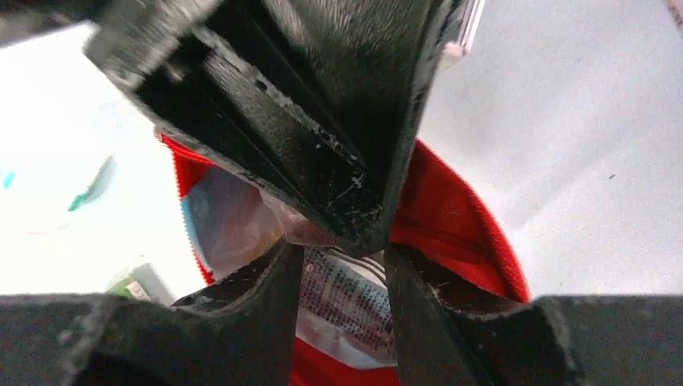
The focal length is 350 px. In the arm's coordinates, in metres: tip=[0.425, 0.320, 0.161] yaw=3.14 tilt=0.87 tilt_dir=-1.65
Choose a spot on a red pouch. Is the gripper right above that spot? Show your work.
Red pouch: pixel (444, 223)
Going straight down, the gripper lands at: (343, 234)
Gap right in the picture ~ 0.026 m
Gap up in the picture ~ 0.010 m
Picture right, in the arm's axes = (cos(yaw), sin(yaw)) = (cos(3.14), sin(3.14)) = (-1.000, 0.002)
Picture up, in the arm's axes = (-sin(yaw), cos(yaw)) = (-0.002, -1.000)
Move = gap right * picture right + gap up * picture up = 0.026 * (-1.000, 0.002) + 0.010 * (-0.002, -1.000) = (-0.026, -0.010) m
Goal = tip + move = (0.425, 0.320) + (-0.026, -0.010) = (0.399, 0.310) m
Length of the move = sqrt((-0.026)**2 + (-0.010)**2) = 0.028 m
Lined up (within 0.02 m)? 0.028 >= 0.02, so no
